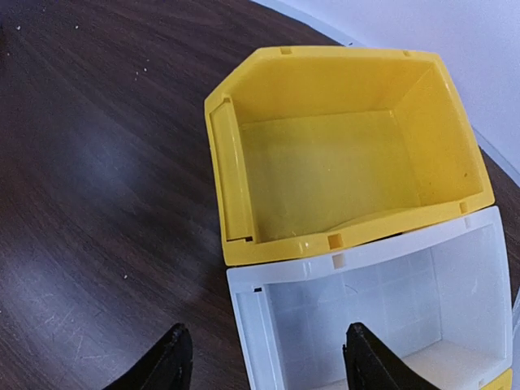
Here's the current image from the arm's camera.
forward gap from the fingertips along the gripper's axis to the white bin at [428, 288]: 3.5 in
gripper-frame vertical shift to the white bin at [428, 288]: down by 2.8 in
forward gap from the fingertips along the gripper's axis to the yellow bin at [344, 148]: 6.3 in
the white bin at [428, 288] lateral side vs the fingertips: right
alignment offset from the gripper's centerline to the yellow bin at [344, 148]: right by 2.6 in and up by 1.2 in
